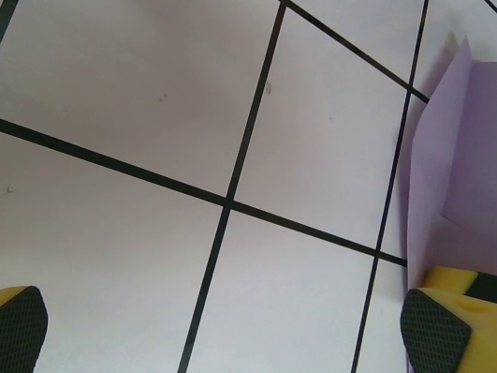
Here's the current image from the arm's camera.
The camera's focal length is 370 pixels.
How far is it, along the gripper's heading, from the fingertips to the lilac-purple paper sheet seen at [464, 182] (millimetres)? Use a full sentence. The gripper's remaining advance to be level with the lilac-purple paper sheet seen at [464, 182] is 146 millimetres.
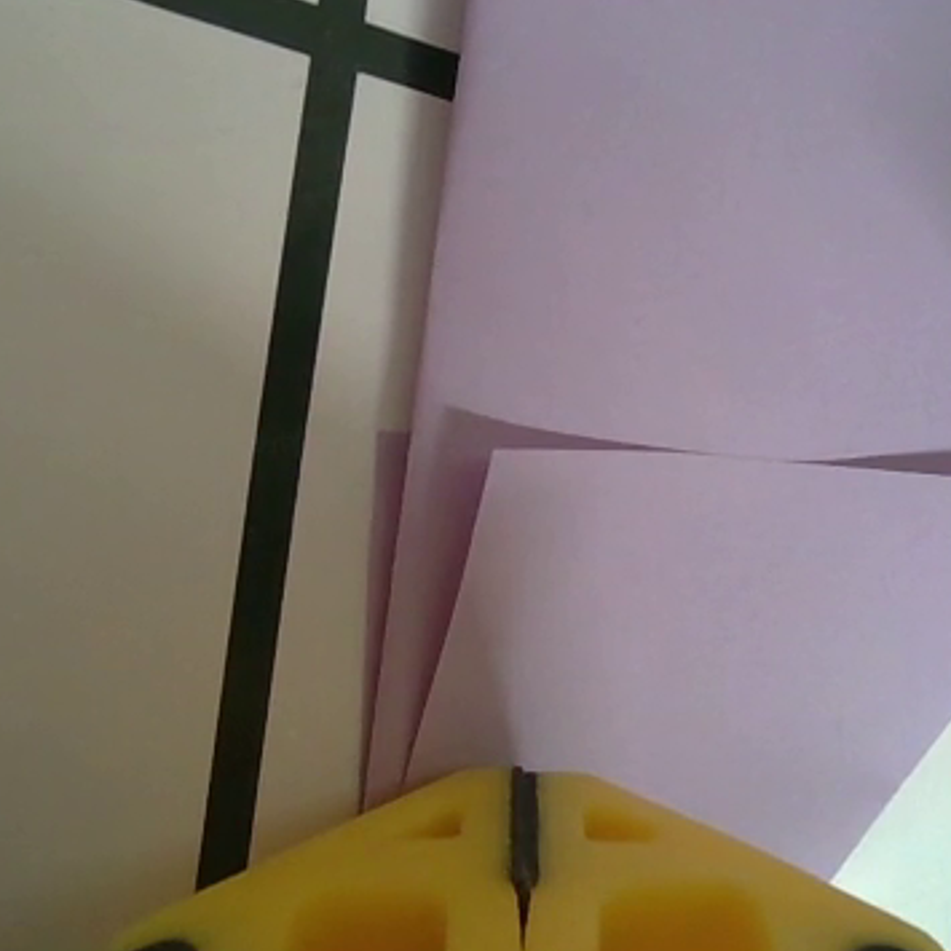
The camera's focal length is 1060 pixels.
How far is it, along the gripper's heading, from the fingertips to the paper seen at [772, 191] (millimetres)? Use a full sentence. The gripper's remaining advance to be level with the paper seen at [772, 191] is 39 millimetres.
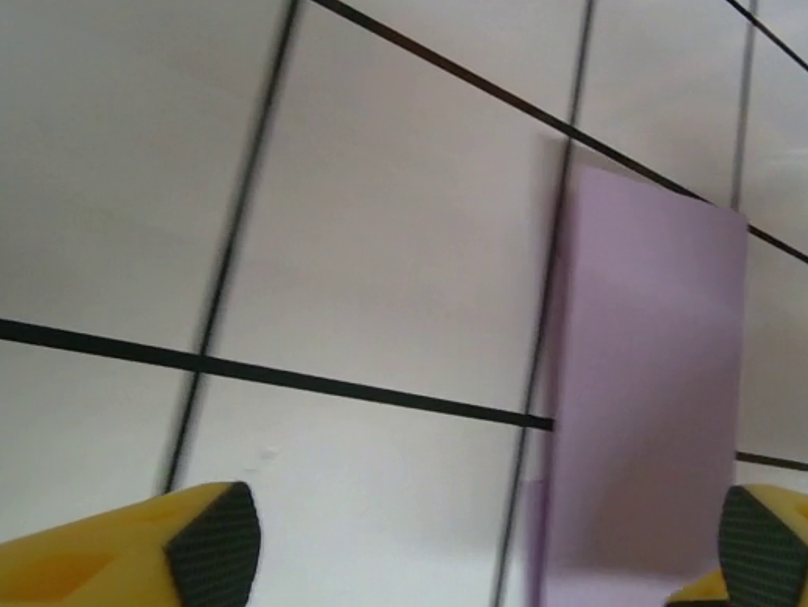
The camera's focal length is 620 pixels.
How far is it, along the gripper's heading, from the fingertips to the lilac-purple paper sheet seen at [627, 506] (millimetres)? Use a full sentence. The gripper's remaining advance to be level with the lilac-purple paper sheet seen at [627, 506] is 96 millimetres.
